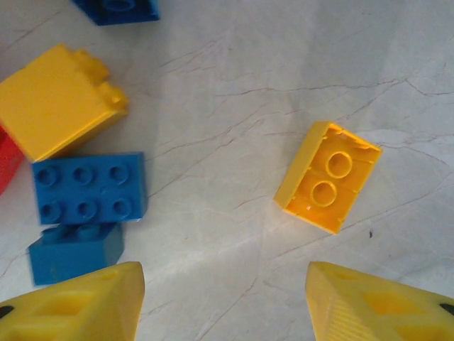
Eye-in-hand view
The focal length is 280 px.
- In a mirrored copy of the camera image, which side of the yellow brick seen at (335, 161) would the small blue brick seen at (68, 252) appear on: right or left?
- Right
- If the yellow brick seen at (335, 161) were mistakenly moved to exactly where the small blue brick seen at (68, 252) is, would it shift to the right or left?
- Left
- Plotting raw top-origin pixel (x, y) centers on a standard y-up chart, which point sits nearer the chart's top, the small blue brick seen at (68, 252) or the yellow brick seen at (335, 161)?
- The small blue brick
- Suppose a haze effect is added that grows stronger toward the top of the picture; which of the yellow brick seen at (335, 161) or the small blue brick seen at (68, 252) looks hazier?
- The yellow brick
